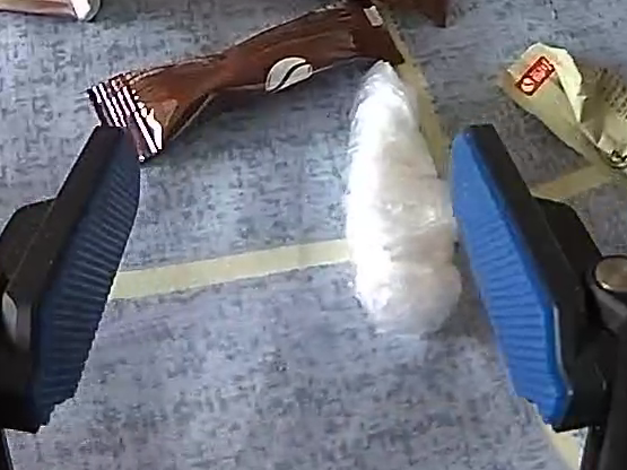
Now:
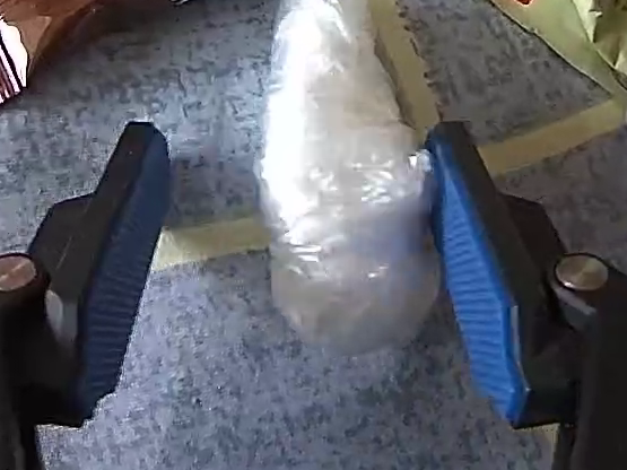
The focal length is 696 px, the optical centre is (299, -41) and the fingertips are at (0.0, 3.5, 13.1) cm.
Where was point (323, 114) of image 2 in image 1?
[390, 168]
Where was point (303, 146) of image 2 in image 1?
[377, 189]
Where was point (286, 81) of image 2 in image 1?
[363, 144]
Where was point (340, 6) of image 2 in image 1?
[401, 93]
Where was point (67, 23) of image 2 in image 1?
[191, 105]
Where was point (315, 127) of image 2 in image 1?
[386, 175]
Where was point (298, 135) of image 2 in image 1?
[374, 181]
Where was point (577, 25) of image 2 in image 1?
[569, 111]
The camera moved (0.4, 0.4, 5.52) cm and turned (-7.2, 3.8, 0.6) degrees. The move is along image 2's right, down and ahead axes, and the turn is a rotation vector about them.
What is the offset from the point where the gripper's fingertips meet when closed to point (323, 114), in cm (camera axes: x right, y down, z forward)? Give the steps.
In image 1: (390, 168)
Lens distortion: too large to triangulate
Estimated depth: about 11.4 cm
Right of the camera = (x - centre x) * depth / focal length = (323 - 299) * 11.4 / 696 = 0.4 cm
Down from the camera = (y - centre y) * depth / focal length = (114 - (-41)) * 11.4 / 696 = 2.5 cm
From the fingertips = (right, down, depth) - fingertips = (0.4, 2.5, 11.4) - (0.0, 3.5, 13.1) = (0.4, -1.0, -1.7) cm
Is that point where the fingertips would close? maybe
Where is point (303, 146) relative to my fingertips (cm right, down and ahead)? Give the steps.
In image 1: (377, 189)
Lens distortion: too large to triangulate
Estimated depth: about 11.0 cm
Right of the camera = (x - centre x) * depth / focal length = (303 - 299) * 11.0 / 696 = 0.1 cm
Down from the camera = (y - centre y) * depth / focal length = (146 - (-41)) * 11.0 / 696 = 3.0 cm
From the fingertips = (right, down, depth) - fingertips = (0.1, 3.0, 11.0) - (0.0, 3.5, 13.1) = (0.1, -0.5, -2.1) cm
Is that point where the fingertips would close? yes
